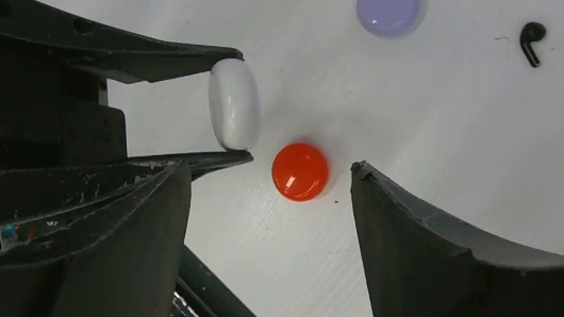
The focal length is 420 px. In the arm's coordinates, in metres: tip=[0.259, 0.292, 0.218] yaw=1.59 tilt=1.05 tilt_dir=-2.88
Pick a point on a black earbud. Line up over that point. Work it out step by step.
Black earbud: at (534, 31)
Spot straight below the gripper: (368, 170)
Offset right in the picture: about 0.123 m
Offset up in the picture: about 0.100 m
Picture right, in the arm's axes = (cos(yaw), sin(yaw)) = (cos(1.59), sin(1.59)) = (-0.019, 1.000)
Picture up, in the arm's axes = (-sin(yaw), cos(yaw)) = (-1.000, -0.019)
Move = offset right * picture right + offset up * picture up = 0.123 * (-0.019, 1.000) + 0.100 * (-1.000, -0.019) = (-0.102, 0.121) m
Goal = tip + move = (0.259, 0.292) + (-0.102, 0.121) = (0.157, 0.413) m
Length of the move = sqrt((-0.102)^2 + 0.121^2) = 0.158 m
Lined up before the move (within 0.02 m)? 0.158 >= 0.02, so no
